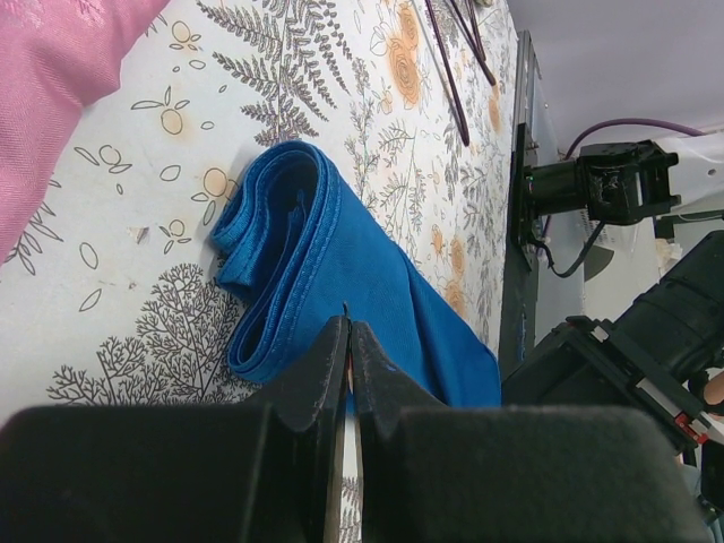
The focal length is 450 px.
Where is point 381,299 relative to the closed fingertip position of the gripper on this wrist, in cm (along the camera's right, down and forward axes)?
(1.4, -0.7, 5.3)

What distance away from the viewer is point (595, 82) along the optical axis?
0.72 metres

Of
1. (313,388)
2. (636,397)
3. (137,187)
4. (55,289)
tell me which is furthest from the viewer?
(636,397)

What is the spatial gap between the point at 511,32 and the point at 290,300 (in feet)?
2.00

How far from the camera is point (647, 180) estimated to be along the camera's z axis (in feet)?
1.51

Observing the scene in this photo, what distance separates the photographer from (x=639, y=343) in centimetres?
29.4

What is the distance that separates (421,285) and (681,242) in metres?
3.02

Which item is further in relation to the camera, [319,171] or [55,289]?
[319,171]

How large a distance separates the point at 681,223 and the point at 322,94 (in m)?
3.14

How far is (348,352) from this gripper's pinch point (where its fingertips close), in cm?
3.5

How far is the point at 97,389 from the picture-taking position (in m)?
0.12

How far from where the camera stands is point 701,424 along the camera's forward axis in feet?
0.88

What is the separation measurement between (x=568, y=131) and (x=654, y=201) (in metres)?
0.40

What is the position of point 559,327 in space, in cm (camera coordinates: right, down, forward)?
(15.4, 3.9, 33.0)

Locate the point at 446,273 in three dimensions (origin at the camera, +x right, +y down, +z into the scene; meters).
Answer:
(0.068, -0.002, 0.326)

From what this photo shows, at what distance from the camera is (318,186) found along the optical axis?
0.522 feet

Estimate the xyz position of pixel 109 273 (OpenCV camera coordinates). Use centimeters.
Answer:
(-6.9, -0.1, 12.4)

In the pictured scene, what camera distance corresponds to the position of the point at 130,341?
0.13 m

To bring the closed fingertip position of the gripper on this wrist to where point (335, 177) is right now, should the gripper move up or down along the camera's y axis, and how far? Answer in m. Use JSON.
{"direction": "up", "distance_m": 0.054}

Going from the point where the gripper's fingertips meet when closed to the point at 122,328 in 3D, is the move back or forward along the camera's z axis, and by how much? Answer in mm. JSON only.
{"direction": "back", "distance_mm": 24}

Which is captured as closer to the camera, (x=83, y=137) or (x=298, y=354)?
(x=83, y=137)

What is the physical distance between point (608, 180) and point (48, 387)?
52.5 cm

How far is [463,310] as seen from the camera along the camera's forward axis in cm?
34.8

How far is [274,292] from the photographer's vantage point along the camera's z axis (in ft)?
0.50

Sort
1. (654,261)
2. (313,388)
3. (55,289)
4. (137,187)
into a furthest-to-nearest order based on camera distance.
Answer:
1. (654,261)
2. (137,187)
3. (55,289)
4. (313,388)

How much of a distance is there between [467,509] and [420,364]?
0.21 meters

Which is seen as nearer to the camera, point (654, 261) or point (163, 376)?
point (163, 376)
